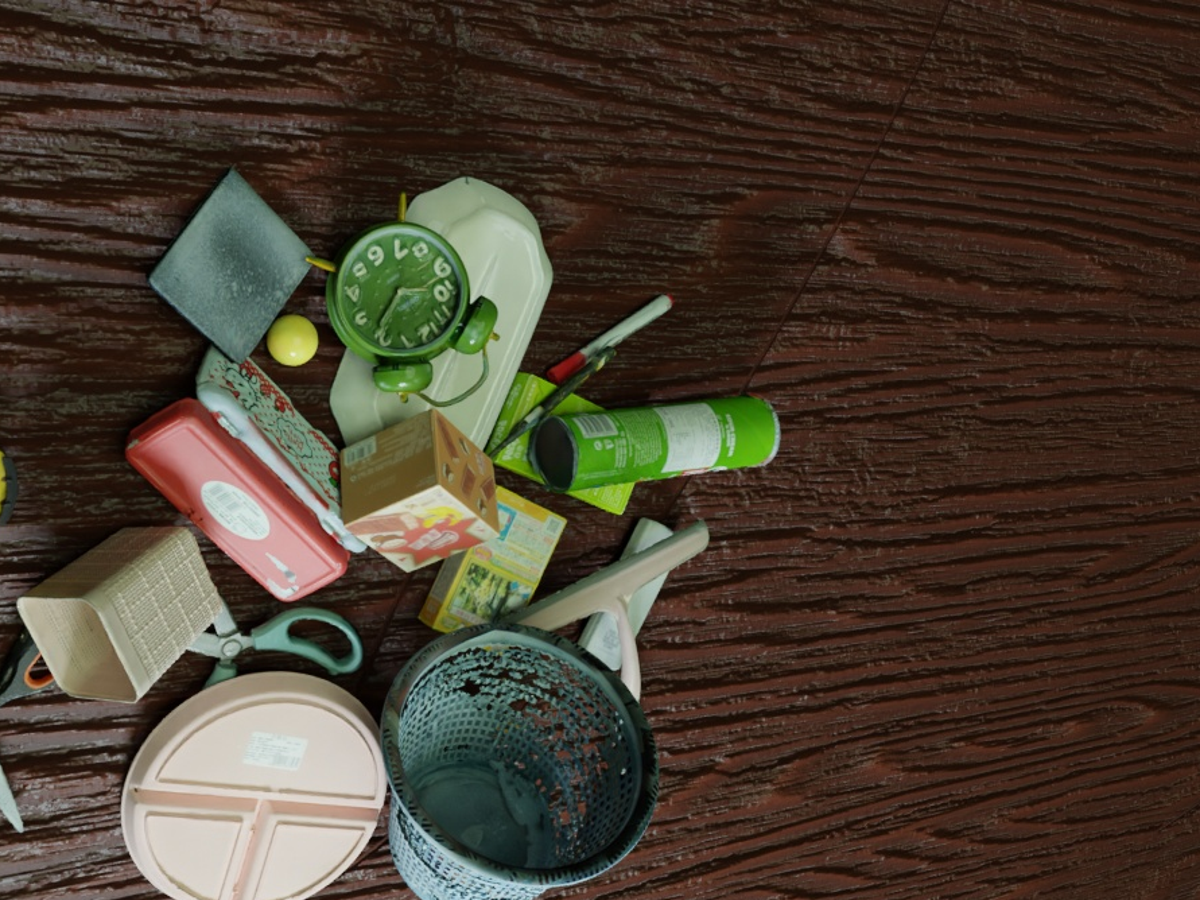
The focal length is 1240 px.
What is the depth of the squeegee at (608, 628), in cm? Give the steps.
Edges: (701, 521), (609, 670)
Physical size across the line of sight ≈ 16.8 cm
Size in pixels = √((701 - 609)² + (670 - 521)²) = 175 px
Depth = focal length · physical size / size in pixels = 1240 · 16.8 / 175 = 119.0 cm
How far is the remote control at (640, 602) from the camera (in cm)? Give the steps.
Edges: (664, 524), (597, 658)
Physical size across the line of sight ≈ 14.6 cm
Size in pixels = √((664 - 597)² + (658 - 524)²) = 150 px
Depth = focal length · physical size / size in pixels = 1240 · 14.6 / 150 = 120.7 cm
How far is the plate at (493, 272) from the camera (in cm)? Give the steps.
Edges: (464, 176), (352, 442)
Physical size across the line of sight ≈ 24.4 cm
Size in pixels = √((464 - 352)² + (442 - 176)²) = 289 px
Depth = focal length · physical size / size in pixels = 1240 · 24.4 / 289 = 104.7 cm
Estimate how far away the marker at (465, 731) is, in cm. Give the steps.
Edges: (402, 735), (516, 729)
Physical size across the line of sight ≈ 10.5 cm
Size in pixels = √((516 - 402)² + (735 - 729)²) = 114 px
Depth = focal length · physical size / size in pixels = 1240 · 10.5 / 114 = 114.2 cm
